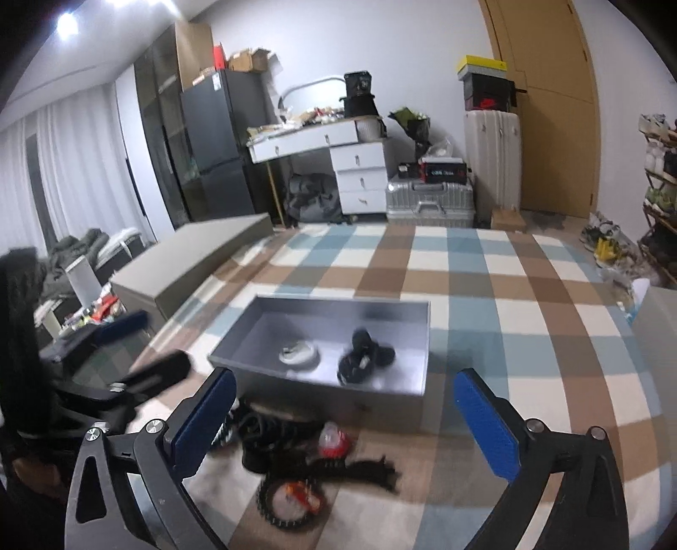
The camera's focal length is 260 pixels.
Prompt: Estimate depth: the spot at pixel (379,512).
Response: Approximately 13.6 centimetres

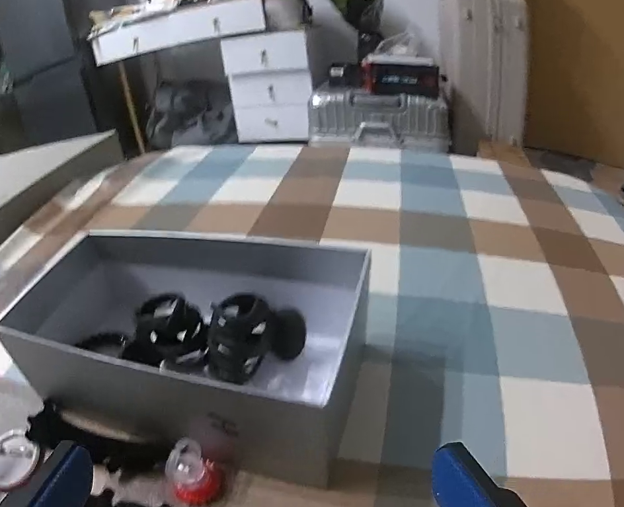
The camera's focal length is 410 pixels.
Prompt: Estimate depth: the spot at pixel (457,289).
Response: Approximately 27.5 centimetres

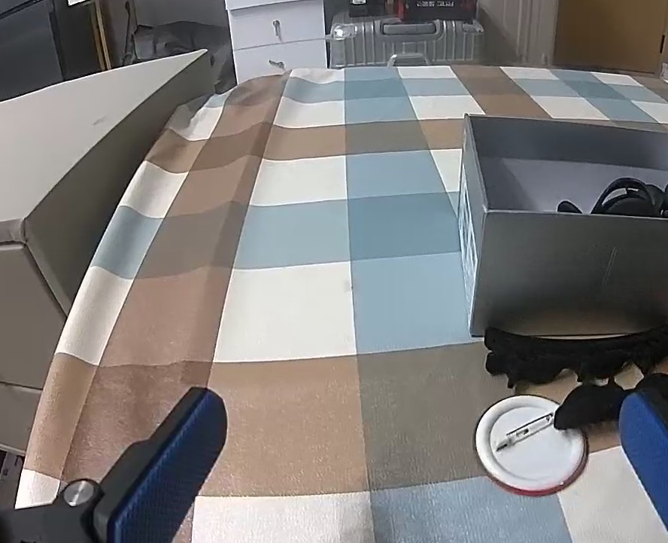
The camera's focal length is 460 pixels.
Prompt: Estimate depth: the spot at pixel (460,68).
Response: Approximately 51.2 centimetres

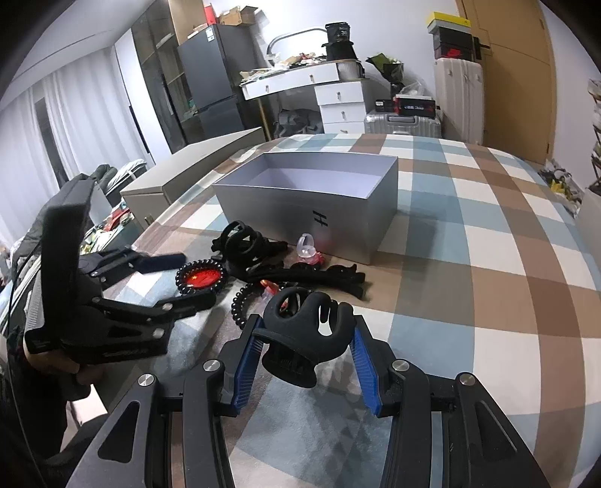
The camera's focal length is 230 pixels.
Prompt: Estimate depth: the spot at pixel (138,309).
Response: Approximately 13.2 centimetres

